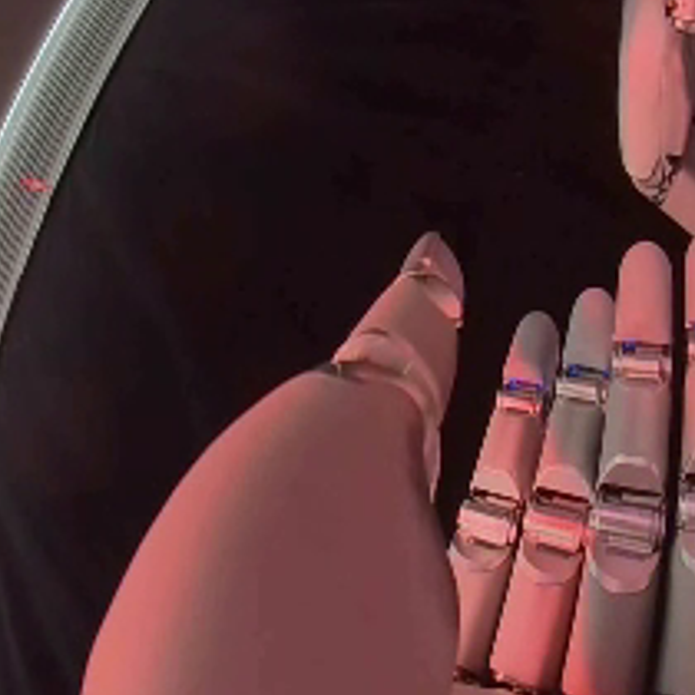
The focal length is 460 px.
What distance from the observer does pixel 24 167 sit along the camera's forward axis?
109.1 cm

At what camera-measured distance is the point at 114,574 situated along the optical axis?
0.686 m

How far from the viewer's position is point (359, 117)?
2.327 feet

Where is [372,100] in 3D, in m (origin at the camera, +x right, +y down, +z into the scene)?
(0.035, -0.324, 0.706)

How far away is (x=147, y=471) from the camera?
0.710 metres

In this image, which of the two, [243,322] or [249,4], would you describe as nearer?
[243,322]

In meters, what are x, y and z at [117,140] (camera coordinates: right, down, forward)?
(-0.585, -0.428, 1.041)

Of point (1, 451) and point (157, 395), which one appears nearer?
point (157, 395)

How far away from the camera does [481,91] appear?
24.66 inches

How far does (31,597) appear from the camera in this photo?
2.525ft

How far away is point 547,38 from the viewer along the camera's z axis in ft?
1.974

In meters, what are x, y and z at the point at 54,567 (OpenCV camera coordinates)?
(-0.596, 0.329, 0.756)

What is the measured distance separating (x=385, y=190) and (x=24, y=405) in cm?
92.2

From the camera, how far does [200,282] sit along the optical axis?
2.511 feet

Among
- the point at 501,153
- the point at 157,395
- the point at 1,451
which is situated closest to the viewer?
the point at 501,153

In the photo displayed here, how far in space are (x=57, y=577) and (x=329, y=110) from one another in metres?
0.862

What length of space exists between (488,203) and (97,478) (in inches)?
29.87

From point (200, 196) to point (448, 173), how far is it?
0.469m

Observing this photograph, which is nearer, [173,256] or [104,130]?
[173,256]

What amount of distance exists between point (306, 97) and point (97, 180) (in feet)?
1.998

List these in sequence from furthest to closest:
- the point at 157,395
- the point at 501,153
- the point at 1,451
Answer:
the point at 1,451, the point at 157,395, the point at 501,153

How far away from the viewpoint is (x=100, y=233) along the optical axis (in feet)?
3.137

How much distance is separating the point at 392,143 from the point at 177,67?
2.185ft
